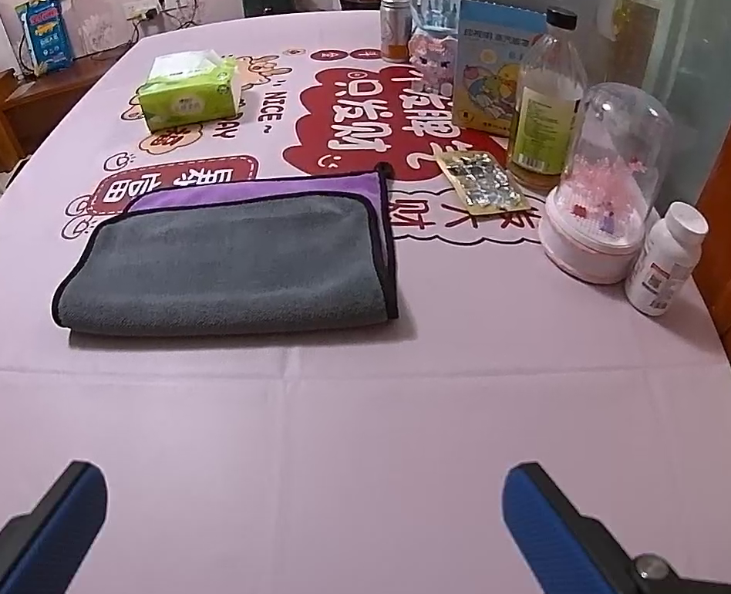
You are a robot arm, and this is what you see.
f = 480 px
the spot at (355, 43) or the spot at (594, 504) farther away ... the spot at (355, 43)
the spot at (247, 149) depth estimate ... 558 mm
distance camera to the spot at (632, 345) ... 369 mm
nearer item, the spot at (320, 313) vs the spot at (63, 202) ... the spot at (320, 313)
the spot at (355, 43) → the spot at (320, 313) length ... 661 mm
